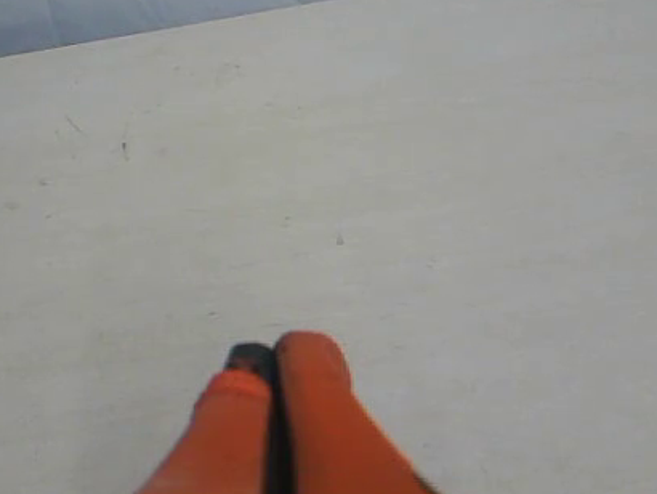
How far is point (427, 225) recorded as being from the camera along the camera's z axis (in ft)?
1.391

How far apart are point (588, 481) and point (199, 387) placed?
0.162 m

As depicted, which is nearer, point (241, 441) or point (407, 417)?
point (241, 441)

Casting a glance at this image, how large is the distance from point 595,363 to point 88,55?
1.476ft

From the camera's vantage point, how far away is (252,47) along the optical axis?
0.597 meters

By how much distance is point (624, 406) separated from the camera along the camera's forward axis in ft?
1.092

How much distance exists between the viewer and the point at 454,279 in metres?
0.392

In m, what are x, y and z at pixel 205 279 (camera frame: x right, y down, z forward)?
(-0.063, 0.017, 0.407)

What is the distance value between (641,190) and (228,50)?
1.038 ft

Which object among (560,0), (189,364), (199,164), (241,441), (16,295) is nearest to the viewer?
(241,441)

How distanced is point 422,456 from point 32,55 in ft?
1.556

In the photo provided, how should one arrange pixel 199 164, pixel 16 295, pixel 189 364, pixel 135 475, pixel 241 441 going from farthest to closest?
1. pixel 199 164
2. pixel 16 295
3. pixel 189 364
4. pixel 135 475
5. pixel 241 441

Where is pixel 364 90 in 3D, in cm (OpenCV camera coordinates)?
(2.5, -10.6, 53.3)

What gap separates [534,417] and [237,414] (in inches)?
10.22

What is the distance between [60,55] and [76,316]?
307 mm

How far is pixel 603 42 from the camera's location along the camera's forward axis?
21.65 inches

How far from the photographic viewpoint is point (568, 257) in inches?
15.68

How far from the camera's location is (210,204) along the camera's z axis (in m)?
0.455

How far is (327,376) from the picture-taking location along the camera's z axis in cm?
10.6

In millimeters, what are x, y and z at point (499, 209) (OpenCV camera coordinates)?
(90, -20, 429)

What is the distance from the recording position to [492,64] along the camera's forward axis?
0.542 metres

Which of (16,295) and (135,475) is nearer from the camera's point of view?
(135,475)

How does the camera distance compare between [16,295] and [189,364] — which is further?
[16,295]
